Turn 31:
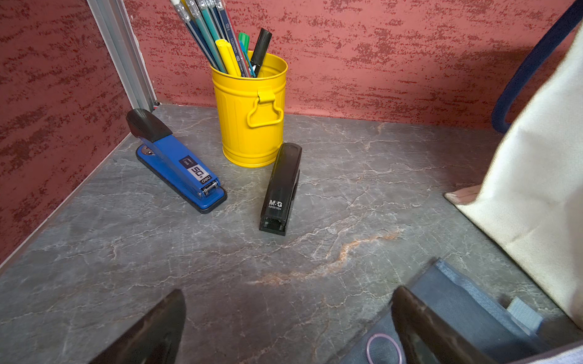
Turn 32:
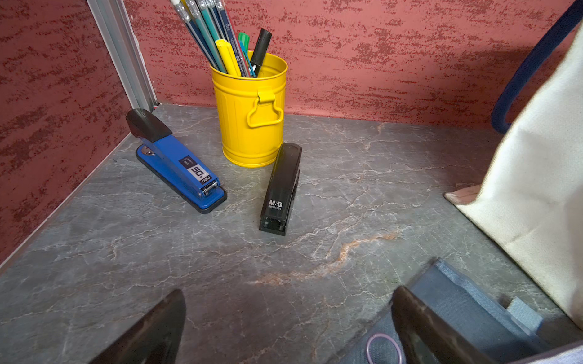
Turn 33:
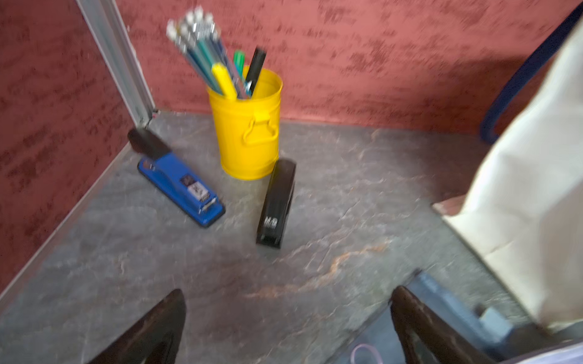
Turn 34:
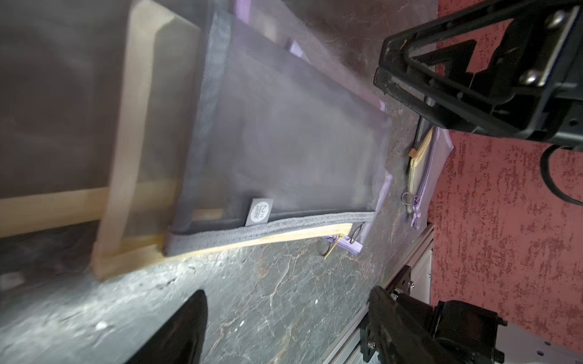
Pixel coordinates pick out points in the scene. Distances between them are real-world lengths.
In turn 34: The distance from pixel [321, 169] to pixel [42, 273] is 0.190 meters.
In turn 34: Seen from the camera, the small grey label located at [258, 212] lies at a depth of 0.163 meters.
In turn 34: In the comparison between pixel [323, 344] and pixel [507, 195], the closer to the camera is pixel [323, 344].
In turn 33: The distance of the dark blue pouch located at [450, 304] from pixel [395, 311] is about 0.183 meters.
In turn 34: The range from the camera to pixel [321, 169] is 0.208 meters.
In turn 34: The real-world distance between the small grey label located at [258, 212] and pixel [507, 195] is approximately 0.615 meters.
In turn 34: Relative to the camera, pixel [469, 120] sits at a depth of 0.112 meters.
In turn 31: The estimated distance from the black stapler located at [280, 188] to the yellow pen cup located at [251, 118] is 0.088 meters.
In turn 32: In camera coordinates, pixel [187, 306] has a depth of 0.173 meters.
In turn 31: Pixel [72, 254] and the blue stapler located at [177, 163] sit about 0.120 meters from each other.
